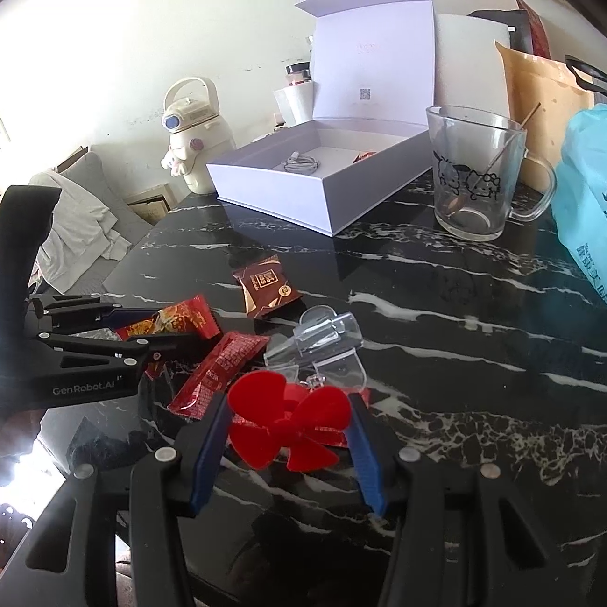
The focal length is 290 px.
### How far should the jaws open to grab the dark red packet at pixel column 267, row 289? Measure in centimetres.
3.5 cm.

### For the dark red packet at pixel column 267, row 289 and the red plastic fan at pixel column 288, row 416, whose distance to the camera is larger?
The dark red packet.

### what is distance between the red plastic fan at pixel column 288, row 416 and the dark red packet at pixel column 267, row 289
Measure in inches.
4.9 in.

